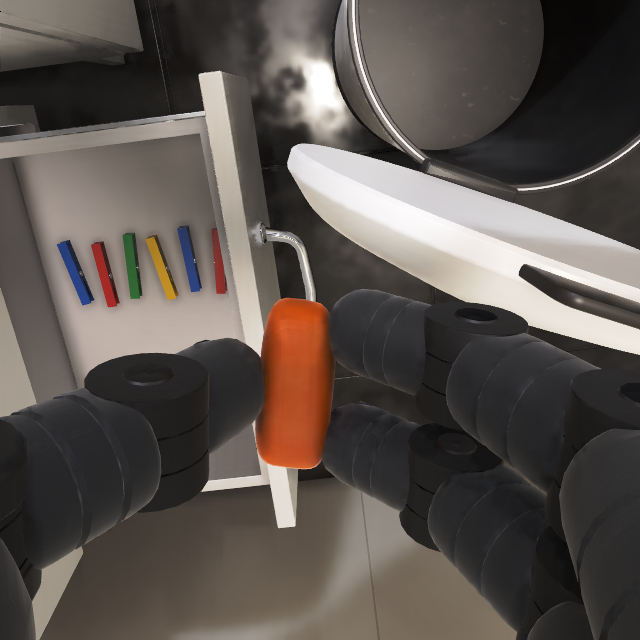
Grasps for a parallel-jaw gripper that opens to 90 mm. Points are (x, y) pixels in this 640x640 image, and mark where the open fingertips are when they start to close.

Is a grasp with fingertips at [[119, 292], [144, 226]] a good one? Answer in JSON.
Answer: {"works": false, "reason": "blocked"}

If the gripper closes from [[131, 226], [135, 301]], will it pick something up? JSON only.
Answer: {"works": true}

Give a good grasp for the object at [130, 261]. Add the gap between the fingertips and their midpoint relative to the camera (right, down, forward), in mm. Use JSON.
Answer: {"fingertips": [[119, 265], [148, 264]], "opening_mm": 33, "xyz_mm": [-206, -61, 679]}

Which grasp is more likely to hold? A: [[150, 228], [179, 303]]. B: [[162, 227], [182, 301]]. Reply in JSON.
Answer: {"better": "A", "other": "slips"}

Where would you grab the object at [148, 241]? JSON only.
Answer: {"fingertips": [[149, 270], [178, 263]]}

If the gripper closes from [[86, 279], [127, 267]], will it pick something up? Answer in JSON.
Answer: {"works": false, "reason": "blocked"}

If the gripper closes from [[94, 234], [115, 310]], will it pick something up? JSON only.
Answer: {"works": true}

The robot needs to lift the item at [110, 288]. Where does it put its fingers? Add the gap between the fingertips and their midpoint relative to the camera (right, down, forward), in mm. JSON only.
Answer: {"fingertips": [[92, 275], [121, 271]], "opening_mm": 33, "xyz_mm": [-238, -52, 682]}

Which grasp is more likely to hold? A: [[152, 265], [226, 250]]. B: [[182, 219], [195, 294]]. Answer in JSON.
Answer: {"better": "B", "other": "blocked"}

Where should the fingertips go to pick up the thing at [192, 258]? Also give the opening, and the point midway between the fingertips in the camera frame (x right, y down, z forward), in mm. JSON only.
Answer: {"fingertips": [[176, 260], [205, 255]], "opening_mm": 34, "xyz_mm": [-143, -69, 677]}

